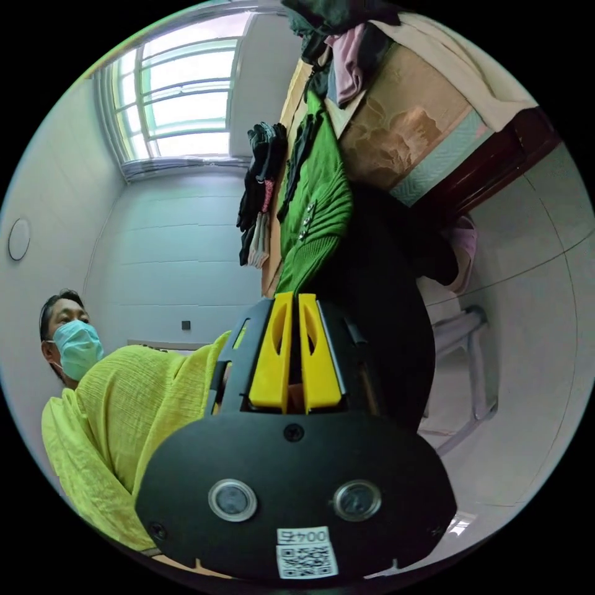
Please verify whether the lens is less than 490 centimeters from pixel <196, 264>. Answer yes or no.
Yes.
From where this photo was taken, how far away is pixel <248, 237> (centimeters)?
Roughly 127.8 centimeters.
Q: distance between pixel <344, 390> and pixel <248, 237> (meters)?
Roughly 1.397 meters.
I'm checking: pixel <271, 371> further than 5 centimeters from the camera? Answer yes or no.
Yes.
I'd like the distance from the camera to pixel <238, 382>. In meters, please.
Roughly 0.064 meters.
